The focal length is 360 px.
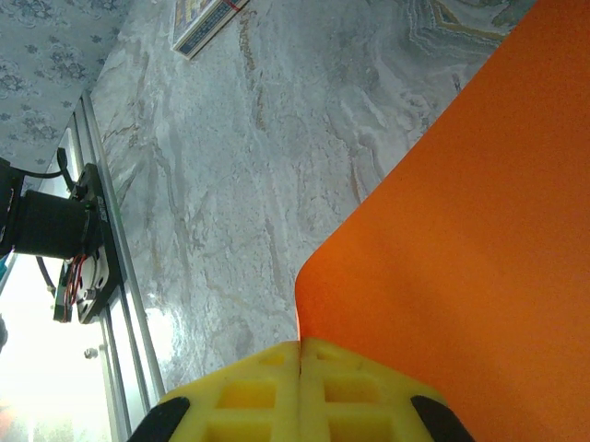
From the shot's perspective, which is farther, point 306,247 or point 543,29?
point 306,247

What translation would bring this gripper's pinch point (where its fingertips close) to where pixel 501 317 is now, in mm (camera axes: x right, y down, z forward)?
(60, -7, 13)

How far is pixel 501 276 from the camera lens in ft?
0.357

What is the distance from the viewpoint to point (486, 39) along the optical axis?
0.454ft

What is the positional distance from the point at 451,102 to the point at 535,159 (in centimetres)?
4.4

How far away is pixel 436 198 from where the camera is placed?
0.425 ft

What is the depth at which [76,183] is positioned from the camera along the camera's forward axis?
1.447 ft

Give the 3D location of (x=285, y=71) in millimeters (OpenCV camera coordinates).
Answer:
(-7, -93, 222)

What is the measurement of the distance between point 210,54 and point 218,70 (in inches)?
1.08

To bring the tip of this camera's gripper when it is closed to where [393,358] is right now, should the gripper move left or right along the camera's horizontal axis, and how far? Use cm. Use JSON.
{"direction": "right", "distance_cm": 3.3}

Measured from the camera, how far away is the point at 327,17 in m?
0.206

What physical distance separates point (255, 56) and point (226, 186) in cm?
9.4

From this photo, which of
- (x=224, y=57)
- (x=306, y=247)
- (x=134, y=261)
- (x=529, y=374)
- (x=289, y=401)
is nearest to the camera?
(x=289, y=401)

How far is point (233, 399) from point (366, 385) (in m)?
0.027

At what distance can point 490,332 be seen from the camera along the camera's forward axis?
10.8 cm

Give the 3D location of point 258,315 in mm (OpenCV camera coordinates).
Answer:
(-20, 49, 189)

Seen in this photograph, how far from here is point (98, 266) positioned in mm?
330

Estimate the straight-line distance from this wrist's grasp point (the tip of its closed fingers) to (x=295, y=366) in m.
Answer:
0.019

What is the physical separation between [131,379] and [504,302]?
26.0 cm

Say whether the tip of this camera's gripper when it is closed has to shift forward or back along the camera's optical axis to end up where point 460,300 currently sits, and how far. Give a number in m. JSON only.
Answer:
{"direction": "forward", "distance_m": 0.022}

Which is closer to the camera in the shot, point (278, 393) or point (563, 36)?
point (278, 393)

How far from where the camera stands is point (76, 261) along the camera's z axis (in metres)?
0.362

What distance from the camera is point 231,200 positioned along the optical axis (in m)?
0.229

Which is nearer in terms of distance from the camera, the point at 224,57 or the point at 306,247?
the point at 306,247

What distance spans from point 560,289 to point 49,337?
0.488 metres

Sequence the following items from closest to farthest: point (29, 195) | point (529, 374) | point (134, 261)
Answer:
1. point (529, 374)
2. point (134, 261)
3. point (29, 195)

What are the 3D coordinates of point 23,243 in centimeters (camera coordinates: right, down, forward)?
(-24.9, 2.0, 32.5)
